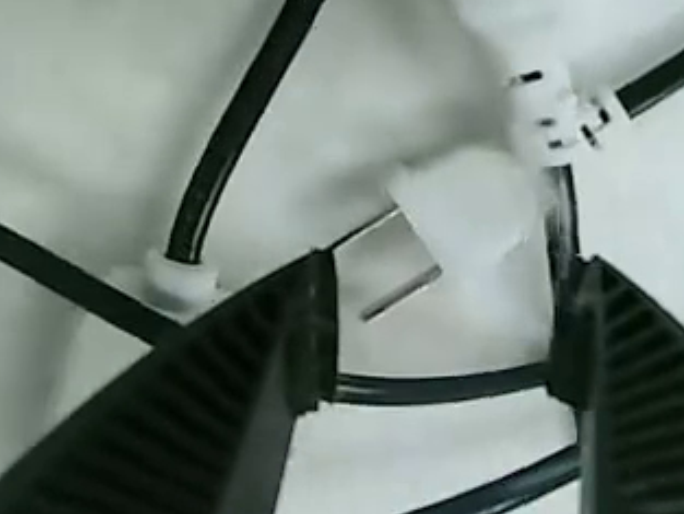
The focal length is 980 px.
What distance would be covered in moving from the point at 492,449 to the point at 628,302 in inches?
2.72

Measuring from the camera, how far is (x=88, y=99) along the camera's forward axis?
0.159 m

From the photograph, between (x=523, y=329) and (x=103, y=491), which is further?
(x=523, y=329)

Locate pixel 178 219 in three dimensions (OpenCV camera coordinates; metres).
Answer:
(-0.026, -0.006, 0.157)

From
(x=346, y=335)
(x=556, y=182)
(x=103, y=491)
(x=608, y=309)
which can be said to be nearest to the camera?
(x=103, y=491)

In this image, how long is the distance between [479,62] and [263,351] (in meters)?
0.064

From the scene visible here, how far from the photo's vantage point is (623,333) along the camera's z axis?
110 mm

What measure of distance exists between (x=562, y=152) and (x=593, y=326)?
0.136ft

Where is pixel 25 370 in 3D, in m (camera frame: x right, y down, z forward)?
(-0.055, 0.019, 0.178)

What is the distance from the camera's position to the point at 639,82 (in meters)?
0.152

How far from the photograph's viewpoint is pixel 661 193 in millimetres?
160

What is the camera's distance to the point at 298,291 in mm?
125

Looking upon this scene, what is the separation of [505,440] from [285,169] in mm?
63

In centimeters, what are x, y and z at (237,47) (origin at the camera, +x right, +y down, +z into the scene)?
(-1.7, -3.3, 15.5)

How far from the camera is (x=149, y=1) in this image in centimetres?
15.3

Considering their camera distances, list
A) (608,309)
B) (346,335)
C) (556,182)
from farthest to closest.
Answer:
(346,335), (556,182), (608,309)

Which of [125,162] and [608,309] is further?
[125,162]

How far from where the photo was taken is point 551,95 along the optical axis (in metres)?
0.142

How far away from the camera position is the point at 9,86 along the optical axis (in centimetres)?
15.9

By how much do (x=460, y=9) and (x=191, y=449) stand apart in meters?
0.076

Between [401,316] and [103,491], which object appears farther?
[401,316]

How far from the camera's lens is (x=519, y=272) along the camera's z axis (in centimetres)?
16.6
